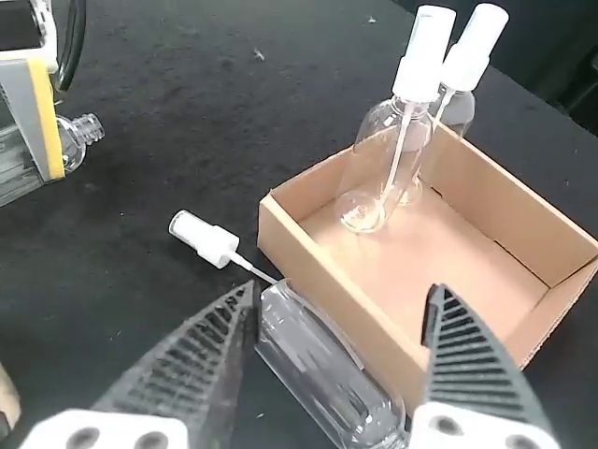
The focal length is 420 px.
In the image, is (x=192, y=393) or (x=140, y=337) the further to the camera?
(x=140, y=337)

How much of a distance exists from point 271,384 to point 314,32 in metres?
0.328

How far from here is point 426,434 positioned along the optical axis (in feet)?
0.238

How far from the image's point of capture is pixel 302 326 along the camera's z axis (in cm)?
25.2

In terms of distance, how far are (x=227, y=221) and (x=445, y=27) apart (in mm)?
173

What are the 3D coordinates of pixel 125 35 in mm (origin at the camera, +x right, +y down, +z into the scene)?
(-149, -165, 381)

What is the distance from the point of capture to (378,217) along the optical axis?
30.1 cm

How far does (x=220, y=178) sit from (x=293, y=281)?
0.316 ft

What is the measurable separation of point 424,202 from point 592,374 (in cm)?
15.1

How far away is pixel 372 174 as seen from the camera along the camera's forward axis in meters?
0.273

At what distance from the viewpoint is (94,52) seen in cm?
36.5

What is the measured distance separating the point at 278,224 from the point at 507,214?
0.162m

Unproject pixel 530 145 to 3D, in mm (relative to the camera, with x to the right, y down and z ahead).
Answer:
(205, -64, 369)

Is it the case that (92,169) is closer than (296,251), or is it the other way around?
(296,251)

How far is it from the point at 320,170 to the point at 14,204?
0.203m

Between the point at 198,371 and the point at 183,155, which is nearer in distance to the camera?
the point at 198,371

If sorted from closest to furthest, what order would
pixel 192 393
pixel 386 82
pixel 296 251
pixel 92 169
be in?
pixel 192 393
pixel 296 251
pixel 92 169
pixel 386 82

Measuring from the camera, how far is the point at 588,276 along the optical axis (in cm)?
24.6

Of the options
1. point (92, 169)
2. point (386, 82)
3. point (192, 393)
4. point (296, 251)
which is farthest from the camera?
point (386, 82)

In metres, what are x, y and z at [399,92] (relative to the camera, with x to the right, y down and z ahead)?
(0.058, -0.070, 0.232)

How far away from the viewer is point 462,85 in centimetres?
24.8

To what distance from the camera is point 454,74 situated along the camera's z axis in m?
0.244

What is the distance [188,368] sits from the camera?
0.308ft
